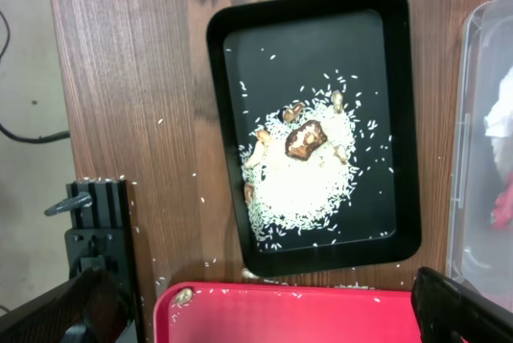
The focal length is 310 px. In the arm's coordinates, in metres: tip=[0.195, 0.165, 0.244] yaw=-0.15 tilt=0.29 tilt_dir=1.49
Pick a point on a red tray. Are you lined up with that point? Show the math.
Red tray: at (254, 315)
Where the gripper would land: (267, 167)
Offset right in the picture ≈ -0.014 m
Offset up in the picture ≈ -0.183 m
Picture right, in the arm's axes = (cos(yaw), sin(yaw)) = (cos(-0.15), sin(-0.15)) = (0.989, -0.149)
Picture up, in the arm's axes = (-sin(yaw), cos(yaw)) = (0.149, 0.989)
Move = offset right × picture right + offset up × picture up = -0.014 × (0.989, -0.149) + (-0.183) × (0.149, 0.989) = (-0.041, -0.179) m
New position = tip + move = (0.195, 0.165) + (-0.041, -0.179) = (0.154, -0.014) m
Length of the move = √((-0.041)² + (-0.179)²) = 0.184 m
Lined up (within 0.02 m)? 0.184 ≥ 0.02, so no
